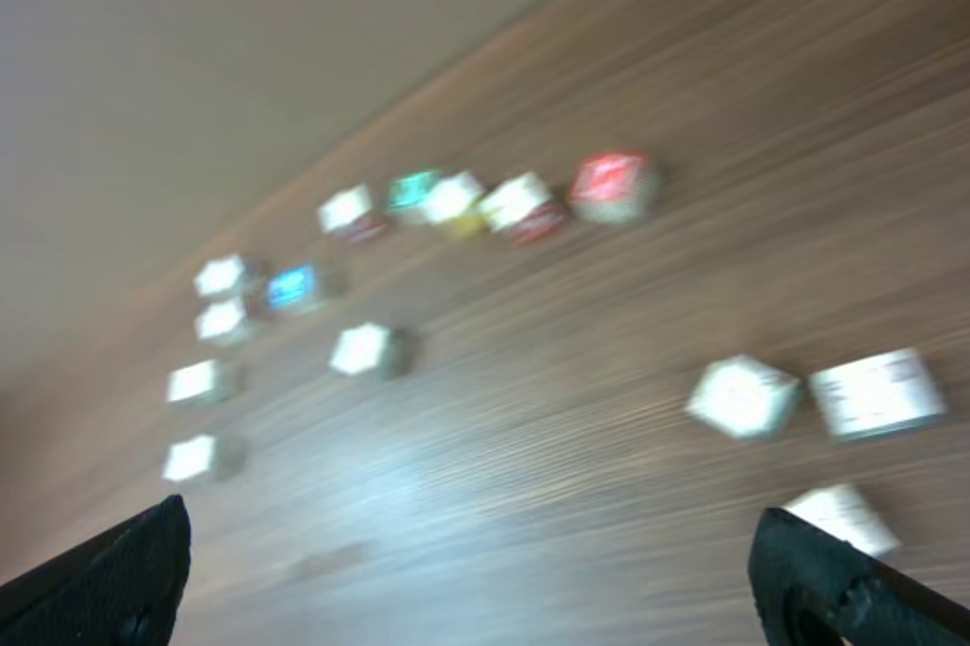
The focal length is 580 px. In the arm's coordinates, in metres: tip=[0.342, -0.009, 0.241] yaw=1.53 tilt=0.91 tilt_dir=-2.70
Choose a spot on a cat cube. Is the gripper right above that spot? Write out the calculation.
Cat cube: pixel (877, 395)
Going straight down, the gripper lands at: (720, 534)
Offset right in the image ≈ 0.079 m
Offset up in the image ≈ 0.058 m
Image right, in the arm's axes = (cos(yaw), sin(yaw)) = (cos(1.53), sin(1.53)) = (0.041, 0.999)
Image up, in the arm's axes = (-sin(yaw), cos(yaw)) = (-0.999, 0.041)
Move = offset right * image right + offset up * image up = 0.079 * (0.041, 0.999) + 0.058 * (-0.999, 0.041) = (-0.055, 0.081) m
New position = tip + move = (0.342, -0.009) + (-0.055, 0.081) = (0.287, 0.072) m
Length of the move = sqrt((-0.055)^2 + 0.081^2) = 0.098 m
Lined up (within 0.02 m)? 0.098 >= 0.02, so no
